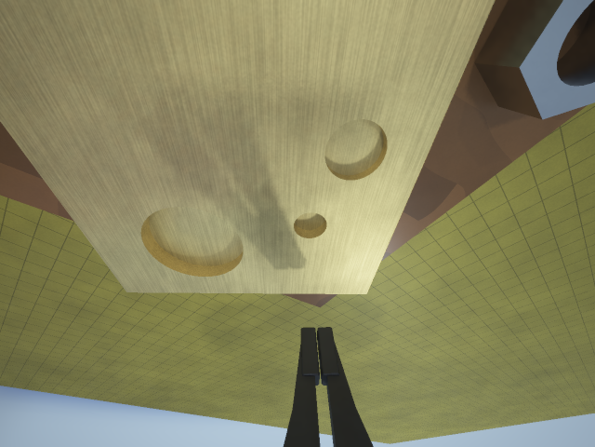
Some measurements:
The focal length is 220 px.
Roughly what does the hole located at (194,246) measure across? about 2.0 in
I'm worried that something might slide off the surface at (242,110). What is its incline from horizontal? about 0 degrees
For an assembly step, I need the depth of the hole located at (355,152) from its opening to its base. about 0.2 in
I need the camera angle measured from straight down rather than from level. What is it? about 39 degrees
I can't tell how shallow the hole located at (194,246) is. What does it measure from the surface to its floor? about 0.3 in
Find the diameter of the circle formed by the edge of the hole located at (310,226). about 0.6 in
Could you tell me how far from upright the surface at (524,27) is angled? about 0 degrees
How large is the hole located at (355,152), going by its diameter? about 1.0 in
